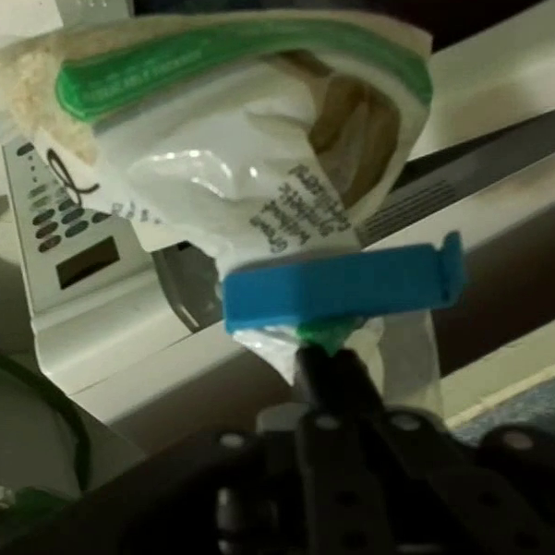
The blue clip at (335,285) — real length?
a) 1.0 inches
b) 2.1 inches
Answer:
b
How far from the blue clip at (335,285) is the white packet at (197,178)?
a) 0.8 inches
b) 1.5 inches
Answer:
b
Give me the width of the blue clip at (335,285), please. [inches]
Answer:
0.6 inches
